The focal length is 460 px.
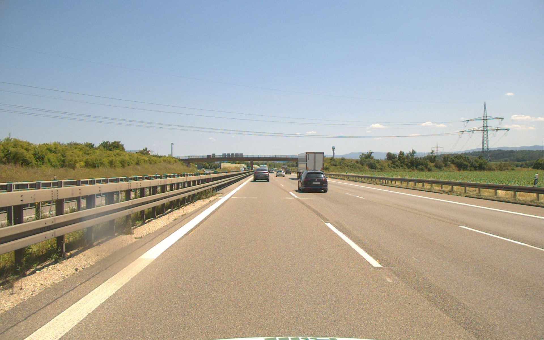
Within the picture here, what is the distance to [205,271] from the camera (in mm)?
6785

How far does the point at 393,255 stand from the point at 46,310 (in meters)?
5.59

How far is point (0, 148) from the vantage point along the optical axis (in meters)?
52.9

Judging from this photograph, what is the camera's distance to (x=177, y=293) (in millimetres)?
5602

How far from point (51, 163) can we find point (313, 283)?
68.5 m

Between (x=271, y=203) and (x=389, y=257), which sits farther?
(x=271, y=203)

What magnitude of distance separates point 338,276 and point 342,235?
4.03 meters

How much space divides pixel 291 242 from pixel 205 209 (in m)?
7.73

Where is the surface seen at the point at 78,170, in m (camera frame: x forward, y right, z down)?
(73.37, -31.74, 0.55)

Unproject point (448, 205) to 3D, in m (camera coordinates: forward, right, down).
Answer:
(19.66, 7.39, 1.56)

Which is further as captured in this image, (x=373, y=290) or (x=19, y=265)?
(x=19, y=265)

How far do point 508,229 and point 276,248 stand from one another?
6804 mm

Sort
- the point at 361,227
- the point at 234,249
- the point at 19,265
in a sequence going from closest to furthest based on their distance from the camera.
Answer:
the point at 19,265, the point at 234,249, the point at 361,227

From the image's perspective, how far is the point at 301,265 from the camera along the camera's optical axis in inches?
290

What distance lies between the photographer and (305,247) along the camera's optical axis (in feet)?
29.3

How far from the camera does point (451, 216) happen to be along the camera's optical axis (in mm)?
15175

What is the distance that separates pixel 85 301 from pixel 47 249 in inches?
150

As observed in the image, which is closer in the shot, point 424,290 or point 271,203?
point 424,290

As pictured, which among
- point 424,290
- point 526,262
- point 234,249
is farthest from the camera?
point 234,249

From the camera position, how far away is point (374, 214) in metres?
15.5

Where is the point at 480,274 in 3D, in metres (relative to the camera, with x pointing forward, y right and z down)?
(6.77, 3.03, 1.51)

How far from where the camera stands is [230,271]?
685 cm

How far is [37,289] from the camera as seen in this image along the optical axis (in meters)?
5.79
